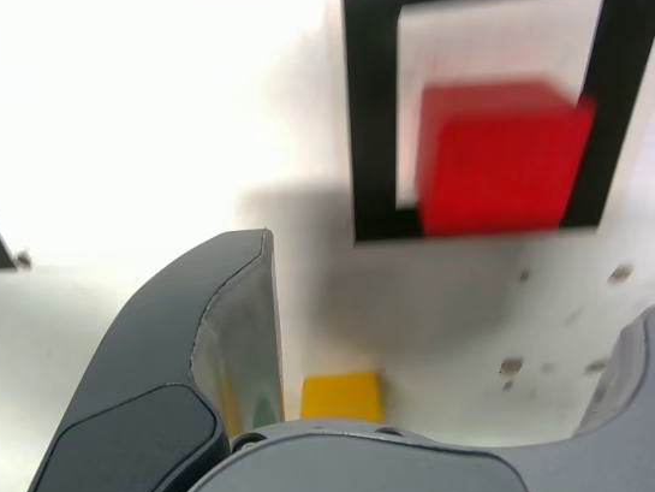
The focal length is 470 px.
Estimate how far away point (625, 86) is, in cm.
15.7
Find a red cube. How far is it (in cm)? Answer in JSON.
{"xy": [501, 147], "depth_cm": 13.6}
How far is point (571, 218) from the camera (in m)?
0.187
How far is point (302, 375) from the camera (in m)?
0.259
